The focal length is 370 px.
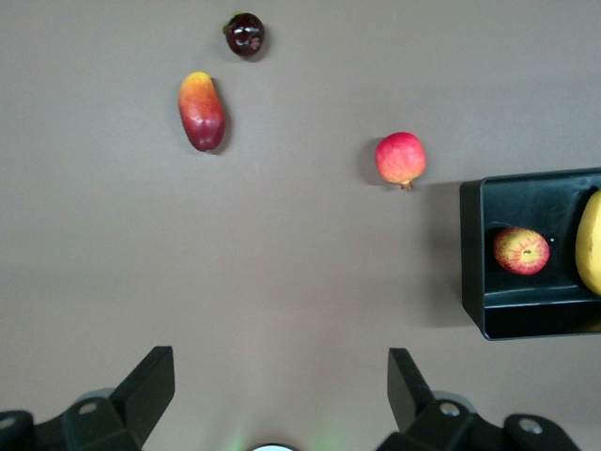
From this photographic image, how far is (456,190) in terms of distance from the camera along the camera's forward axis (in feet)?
1.985

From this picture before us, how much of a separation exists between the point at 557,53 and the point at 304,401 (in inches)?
28.47

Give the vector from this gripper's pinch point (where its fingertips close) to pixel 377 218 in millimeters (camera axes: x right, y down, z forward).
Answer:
(135, -81, 453)

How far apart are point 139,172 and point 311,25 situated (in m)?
0.376

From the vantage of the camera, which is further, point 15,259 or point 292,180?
point 15,259

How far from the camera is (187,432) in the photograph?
27.32 inches

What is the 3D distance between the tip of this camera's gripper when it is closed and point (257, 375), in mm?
550

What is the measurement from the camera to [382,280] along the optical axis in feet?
2.074

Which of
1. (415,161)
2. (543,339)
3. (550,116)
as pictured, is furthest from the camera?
(543,339)

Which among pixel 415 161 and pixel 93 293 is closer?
pixel 415 161

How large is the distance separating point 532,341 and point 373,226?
0.351 metres

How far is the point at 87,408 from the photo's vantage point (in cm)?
10.3

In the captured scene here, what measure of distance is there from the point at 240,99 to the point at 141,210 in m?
0.259

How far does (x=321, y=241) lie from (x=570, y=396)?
527 millimetres

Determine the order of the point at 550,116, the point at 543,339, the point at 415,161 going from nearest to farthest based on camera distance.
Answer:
the point at 415,161
the point at 550,116
the point at 543,339

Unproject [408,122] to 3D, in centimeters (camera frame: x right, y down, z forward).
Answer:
(17.2, -17.4, 59.2)

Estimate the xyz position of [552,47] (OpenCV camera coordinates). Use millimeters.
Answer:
(390, -285, 565)

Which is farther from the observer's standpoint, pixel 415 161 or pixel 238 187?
pixel 238 187

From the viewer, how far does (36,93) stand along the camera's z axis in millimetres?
614

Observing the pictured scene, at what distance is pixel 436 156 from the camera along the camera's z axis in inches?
23.55

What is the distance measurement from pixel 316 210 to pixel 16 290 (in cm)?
57.4

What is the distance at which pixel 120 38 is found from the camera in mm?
595

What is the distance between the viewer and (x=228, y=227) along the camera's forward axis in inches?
24.88

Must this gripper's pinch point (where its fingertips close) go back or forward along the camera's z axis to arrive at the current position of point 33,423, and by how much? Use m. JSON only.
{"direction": "back", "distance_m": 0.063}

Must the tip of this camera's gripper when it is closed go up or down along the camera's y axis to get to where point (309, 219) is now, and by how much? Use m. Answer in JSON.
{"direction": "up", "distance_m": 0.080}

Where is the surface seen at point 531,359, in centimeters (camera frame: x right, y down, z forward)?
(40.7, 23.1, 64.2)

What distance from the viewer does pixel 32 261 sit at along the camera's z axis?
657 mm
